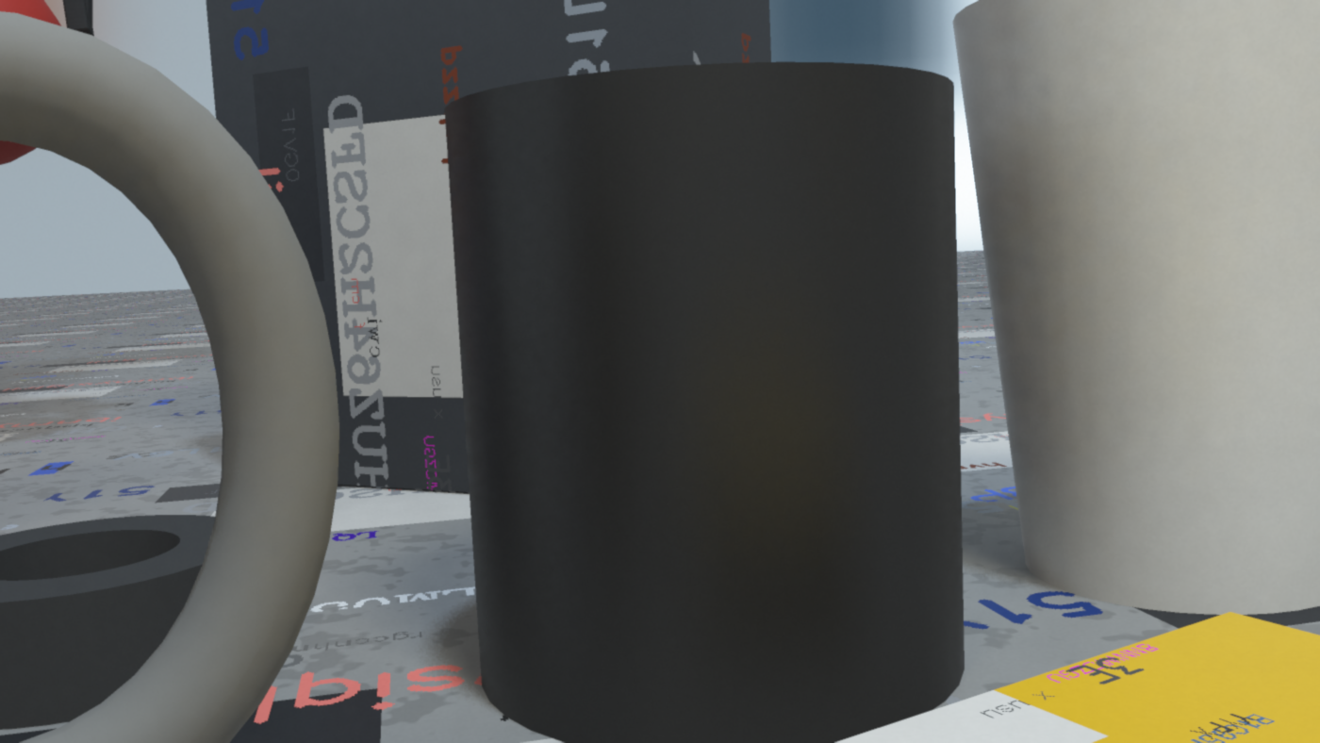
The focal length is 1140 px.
Prompt: Now find how far the mug seen at (x=712, y=399) is from the spot at pixel (x=1057, y=106). (Unit: mm) No need to be exact. Return JSON.
Response: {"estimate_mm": 89}

Prompt: Determine whether the mug seen at (x=712, y=399) or the spot at pixel (x=1092, y=437) is closer to the camera. Return JSON.
Response: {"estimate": "mug seen at (x=712, y=399)"}

Prompt: The spot at pixel (x=1057, y=106) — depth? (Unit: mm) No need to be exact. Return JSON.
Response: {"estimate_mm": 188}

Prompt: what depth is the spot at pixel (x=980, y=496) at
(Unit: mm) No need to be exact. Return JSON.
Response: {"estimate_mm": 288}

